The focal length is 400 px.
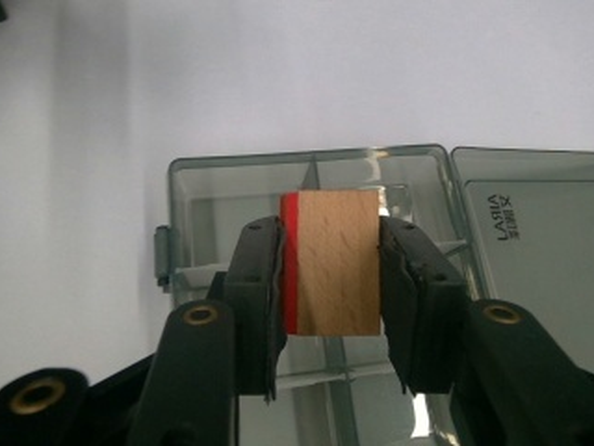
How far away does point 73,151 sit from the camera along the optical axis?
213 mm

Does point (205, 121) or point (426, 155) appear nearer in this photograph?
point (426, 155)

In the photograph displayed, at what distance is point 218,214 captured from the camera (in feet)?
0.70

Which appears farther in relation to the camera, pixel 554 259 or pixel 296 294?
pixel 554 259

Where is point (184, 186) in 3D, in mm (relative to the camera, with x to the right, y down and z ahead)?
(-50, -16, 180)

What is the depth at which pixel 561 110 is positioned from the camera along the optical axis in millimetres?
263

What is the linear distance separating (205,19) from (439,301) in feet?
0.80

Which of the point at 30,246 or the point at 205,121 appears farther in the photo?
the point at 205,121

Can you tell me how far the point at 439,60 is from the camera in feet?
0.87

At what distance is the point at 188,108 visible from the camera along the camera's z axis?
9.06 inches

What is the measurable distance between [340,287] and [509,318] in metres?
0.03

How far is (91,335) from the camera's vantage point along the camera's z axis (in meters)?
0.19

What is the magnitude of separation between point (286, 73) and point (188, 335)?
21.4cm

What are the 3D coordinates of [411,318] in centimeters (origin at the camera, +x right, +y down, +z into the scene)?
(2.0, 1.7, 7.2)

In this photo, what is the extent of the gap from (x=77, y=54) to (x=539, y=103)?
0.947ft

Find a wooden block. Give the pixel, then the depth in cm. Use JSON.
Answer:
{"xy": [335, 261], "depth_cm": 8.3}

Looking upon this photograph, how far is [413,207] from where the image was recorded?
0.731ft

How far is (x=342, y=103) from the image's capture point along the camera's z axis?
0.24 meters
